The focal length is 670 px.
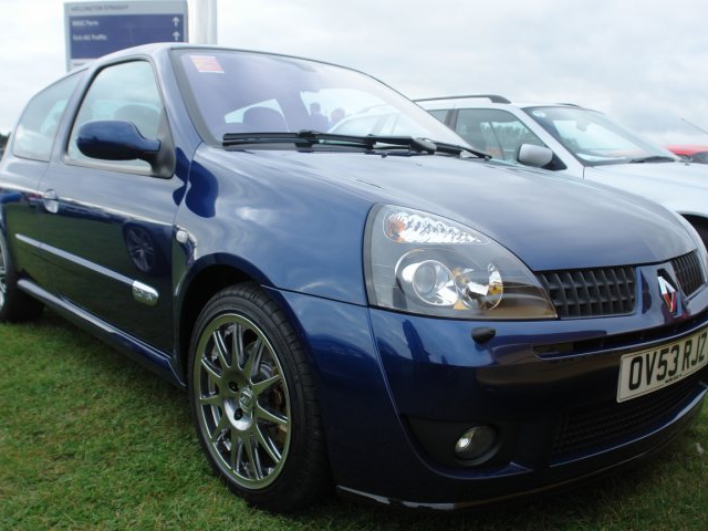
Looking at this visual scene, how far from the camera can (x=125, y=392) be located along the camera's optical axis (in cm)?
285

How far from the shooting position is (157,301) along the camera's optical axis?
2301 millimetres

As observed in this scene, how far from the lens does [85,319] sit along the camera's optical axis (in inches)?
113

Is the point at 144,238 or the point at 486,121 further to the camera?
the point at 486,121

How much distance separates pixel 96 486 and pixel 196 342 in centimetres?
53

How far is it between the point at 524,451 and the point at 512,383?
208 mm

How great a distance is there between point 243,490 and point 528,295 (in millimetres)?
1007

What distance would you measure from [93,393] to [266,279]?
144cm

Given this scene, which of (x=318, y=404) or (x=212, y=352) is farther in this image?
(x=212, y=352)

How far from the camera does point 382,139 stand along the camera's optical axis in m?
2.56

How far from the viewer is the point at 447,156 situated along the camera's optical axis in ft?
8.51

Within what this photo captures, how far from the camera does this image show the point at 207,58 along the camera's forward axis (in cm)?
267

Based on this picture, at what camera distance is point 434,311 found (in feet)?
5.10

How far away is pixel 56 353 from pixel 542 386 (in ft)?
8.70

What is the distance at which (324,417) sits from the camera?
1.67 m

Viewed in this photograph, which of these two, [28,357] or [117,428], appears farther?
[28,357]

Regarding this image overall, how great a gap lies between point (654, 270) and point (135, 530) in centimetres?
158

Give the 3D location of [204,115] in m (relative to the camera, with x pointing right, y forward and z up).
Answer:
(-0.53, 2.38, 0.53)

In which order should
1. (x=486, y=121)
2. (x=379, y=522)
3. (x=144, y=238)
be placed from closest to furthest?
(x=379, y=522), (x=144, y=238), (x=486, y=121)

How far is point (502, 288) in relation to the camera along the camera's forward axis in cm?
159

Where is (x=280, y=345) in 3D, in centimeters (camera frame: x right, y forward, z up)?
(-19, 175, -21)

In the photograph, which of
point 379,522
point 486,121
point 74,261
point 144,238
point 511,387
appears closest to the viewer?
point 511,387

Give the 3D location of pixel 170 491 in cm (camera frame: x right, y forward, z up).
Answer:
(-56, 205, -69)
